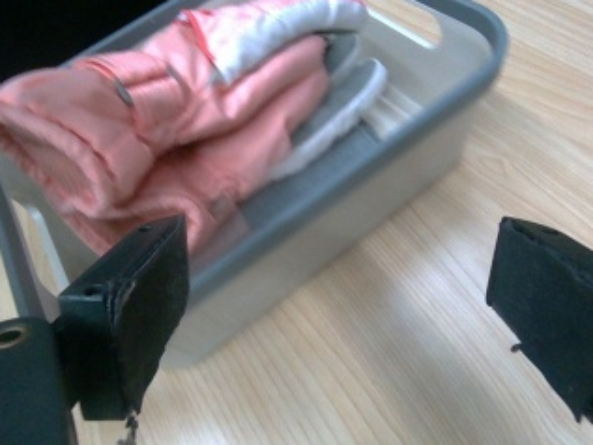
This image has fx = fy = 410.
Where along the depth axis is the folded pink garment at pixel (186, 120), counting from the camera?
~196 mm
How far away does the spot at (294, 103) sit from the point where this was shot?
~225 mm
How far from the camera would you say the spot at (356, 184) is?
~185 mm
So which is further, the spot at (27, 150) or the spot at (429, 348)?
The spot at (429, 348)
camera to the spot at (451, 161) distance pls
~257 mm
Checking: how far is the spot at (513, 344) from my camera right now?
~202 mm
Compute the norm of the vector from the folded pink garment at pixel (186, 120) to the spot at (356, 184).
~87 mm
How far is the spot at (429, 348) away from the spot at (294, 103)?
~152 mm
